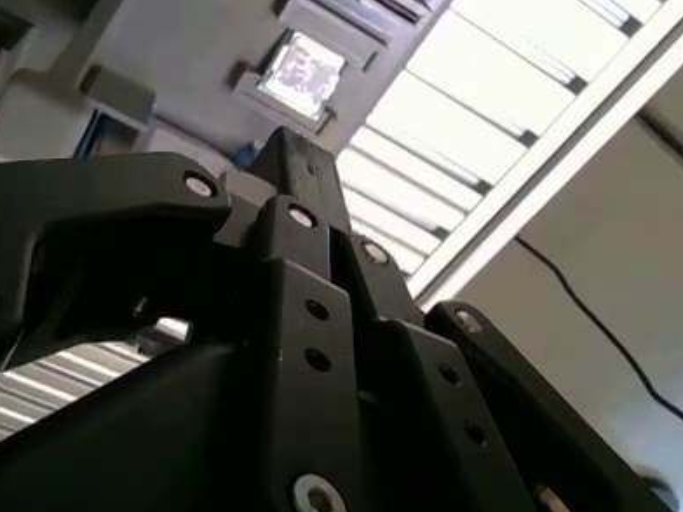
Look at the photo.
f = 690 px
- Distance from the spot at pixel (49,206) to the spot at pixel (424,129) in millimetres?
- roughly 328 millimetres
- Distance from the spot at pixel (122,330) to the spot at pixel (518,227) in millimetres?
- roughly 372 millimetres
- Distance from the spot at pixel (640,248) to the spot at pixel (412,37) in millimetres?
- roughly 1274 millimetres
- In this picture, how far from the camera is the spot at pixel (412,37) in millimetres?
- roughly 351 millimetres
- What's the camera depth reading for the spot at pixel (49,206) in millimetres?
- roughly 84 millimetres
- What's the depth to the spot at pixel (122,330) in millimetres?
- roughly 101 millimetres
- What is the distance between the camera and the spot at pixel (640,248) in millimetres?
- roughly 1486 millimetres
